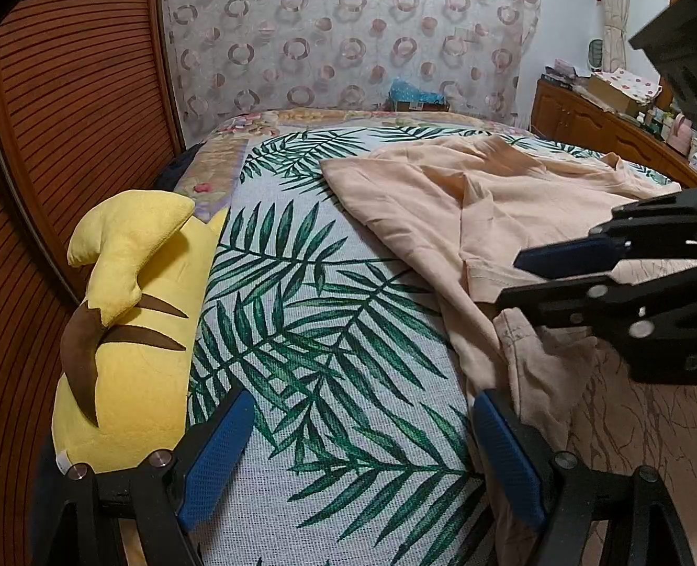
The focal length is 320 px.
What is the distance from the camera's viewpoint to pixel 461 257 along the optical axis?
14.8 centimetres

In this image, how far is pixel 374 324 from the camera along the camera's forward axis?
13.4cm

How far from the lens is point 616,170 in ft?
0.852

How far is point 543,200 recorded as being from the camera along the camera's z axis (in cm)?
20.0

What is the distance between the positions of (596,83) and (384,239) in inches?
75.82

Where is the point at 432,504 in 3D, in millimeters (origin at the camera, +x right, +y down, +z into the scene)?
(27, 71, 84)

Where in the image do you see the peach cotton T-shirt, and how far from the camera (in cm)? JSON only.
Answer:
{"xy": [476, 212], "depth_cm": 17.5}

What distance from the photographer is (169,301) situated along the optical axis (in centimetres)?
28.6

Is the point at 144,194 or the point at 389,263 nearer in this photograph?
the point at 389,263

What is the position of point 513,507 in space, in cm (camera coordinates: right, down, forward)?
(4.3, 5.8, 6.1)

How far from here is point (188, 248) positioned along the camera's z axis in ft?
1.147

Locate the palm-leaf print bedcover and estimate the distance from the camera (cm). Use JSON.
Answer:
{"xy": [318, 337], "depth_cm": 13.0}

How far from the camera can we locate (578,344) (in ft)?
0.347

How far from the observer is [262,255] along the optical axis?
0.165 meters

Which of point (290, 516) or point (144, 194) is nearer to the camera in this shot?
point (290, 516)

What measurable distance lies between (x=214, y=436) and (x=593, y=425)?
13.4 centimetres

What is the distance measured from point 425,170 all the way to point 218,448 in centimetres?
19.8

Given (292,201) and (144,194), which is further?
(144,194)

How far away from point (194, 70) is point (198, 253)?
1741 millimetres
